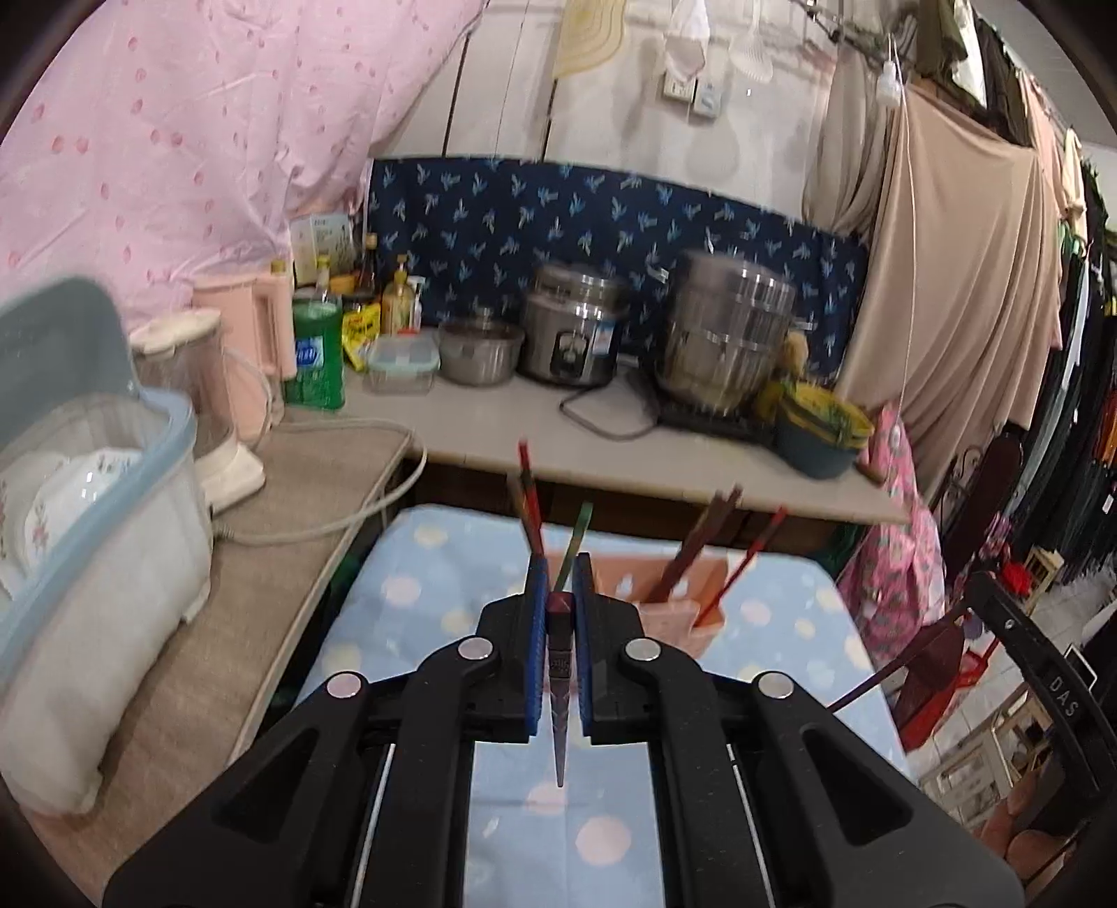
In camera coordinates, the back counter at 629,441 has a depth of 80.3 cm.
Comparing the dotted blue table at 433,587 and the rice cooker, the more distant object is the rice cooker.
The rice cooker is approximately 21.2 cm in width.
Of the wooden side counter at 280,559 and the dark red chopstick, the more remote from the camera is the wooden side counter.
